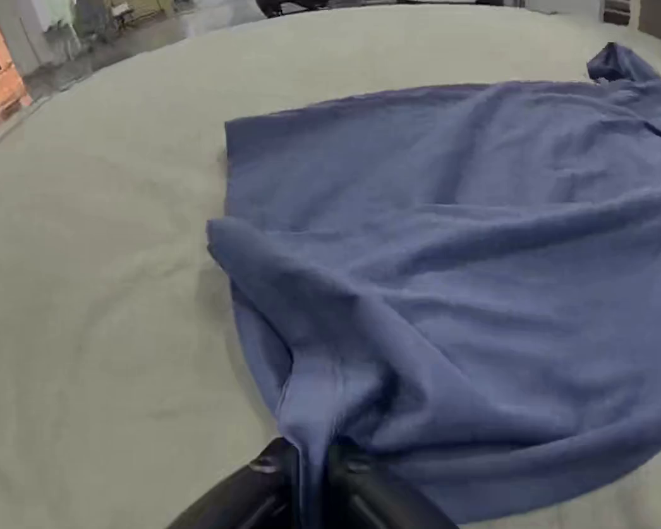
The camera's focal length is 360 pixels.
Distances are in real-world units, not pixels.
The distance of the spot at (110, 289) from the spot at (77, 21) is about 693.2 centimetres.
The depth of the spot at (110, 289) is 18.9 centimetres.
In this photo, of the spot at (96, 245) and the spot at (77, 21), the one closer to the camera is the spot at (96, 245).
From the lens, the spot at (205, 191) is about 24.3 centimetres away.
From the spot at (205, 191) to the spot at (283, 8) it is 354.6 centimetres.
Comparing the spot at (278, 86) and the spot at (283, 8), the smaller distance from the camera belongs to the spot at (278, 86).
